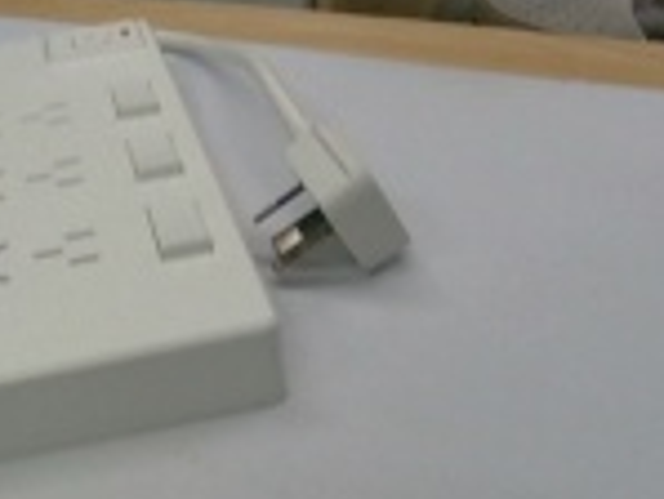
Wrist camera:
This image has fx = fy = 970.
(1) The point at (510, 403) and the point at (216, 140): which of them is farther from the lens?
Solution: The point at (216, 140)
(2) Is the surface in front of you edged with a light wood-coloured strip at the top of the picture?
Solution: Yes, a light wood-coloured edge runs along the top.
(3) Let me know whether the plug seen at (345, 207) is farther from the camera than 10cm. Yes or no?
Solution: Yes
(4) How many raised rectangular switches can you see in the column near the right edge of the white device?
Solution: Three
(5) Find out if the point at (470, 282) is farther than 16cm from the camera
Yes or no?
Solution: Yes
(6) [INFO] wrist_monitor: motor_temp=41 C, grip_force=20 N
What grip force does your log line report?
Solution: 20 N
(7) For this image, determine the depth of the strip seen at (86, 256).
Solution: 25.0cm
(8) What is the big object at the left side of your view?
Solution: A white power strip
